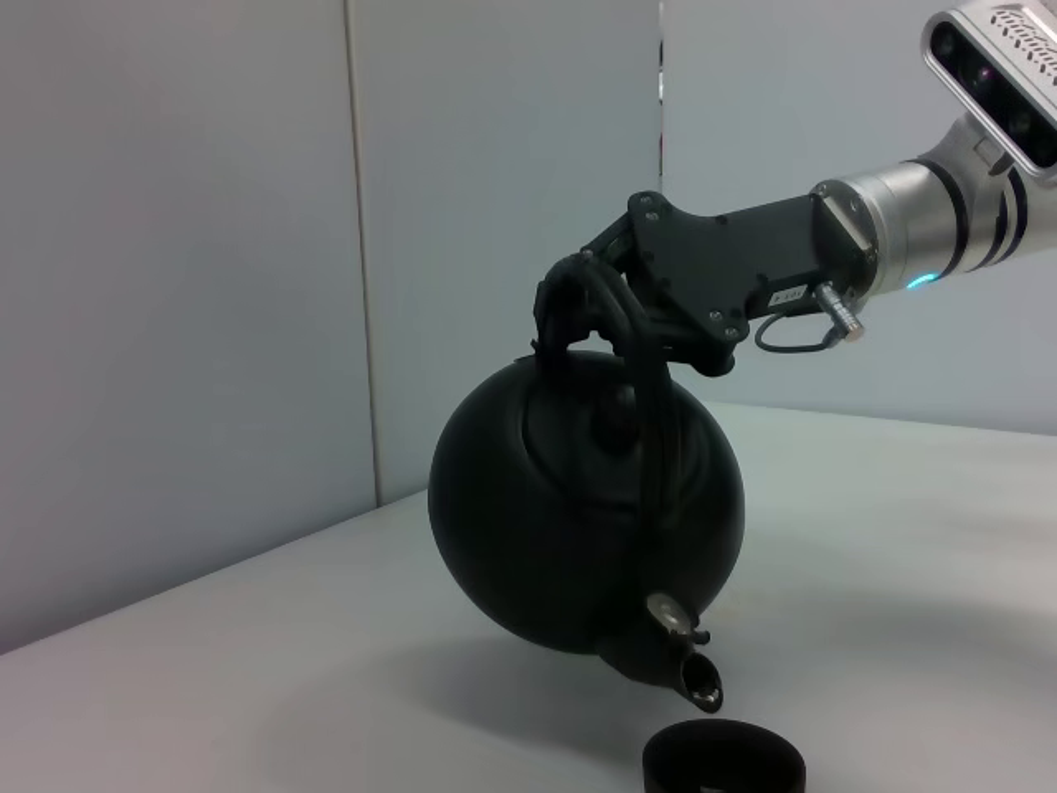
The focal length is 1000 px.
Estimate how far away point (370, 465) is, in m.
0.692
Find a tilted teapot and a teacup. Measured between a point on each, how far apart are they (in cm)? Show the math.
Tilted teapot: at (577, 512), depth ≈ 35.5 cm
Teacup: at (722, 765), depth ≈ 34.3 cm
Gap in the image plane ≈ 9.7 cm
Depth gap = 35.5 − 34.3 = 1.2 cm
Distance = √(gap in the image plane² + depth gap²) = √(9.7² + 1.2²) = 9.8 cm
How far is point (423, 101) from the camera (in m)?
0.690
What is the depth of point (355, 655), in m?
0.476
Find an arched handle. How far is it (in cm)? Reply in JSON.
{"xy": [560, 304], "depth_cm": 37.7}
